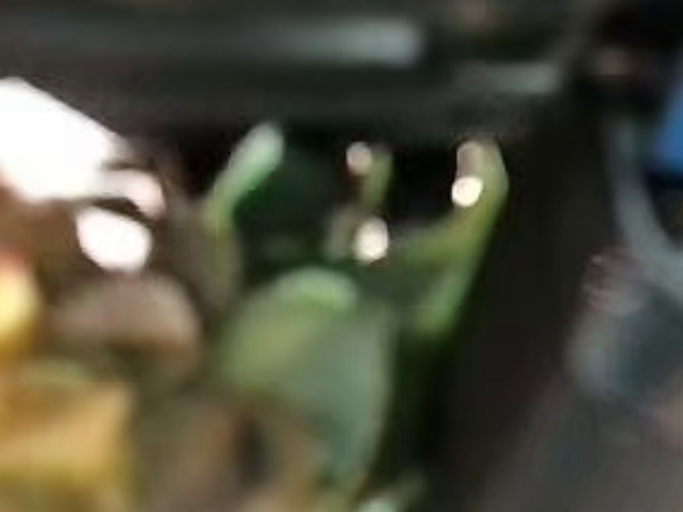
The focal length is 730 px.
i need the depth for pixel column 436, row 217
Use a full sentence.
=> Along the camera's viewing axis, pixel column 436, row 217 is 4.0in out.
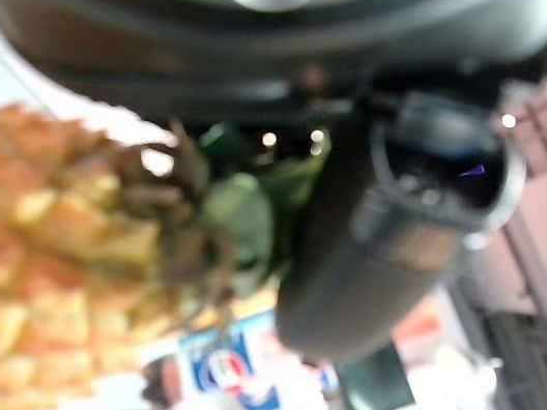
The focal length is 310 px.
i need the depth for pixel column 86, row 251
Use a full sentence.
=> Along the camera's viewing axis, pixel column 86, row 251 is 3.2in out.
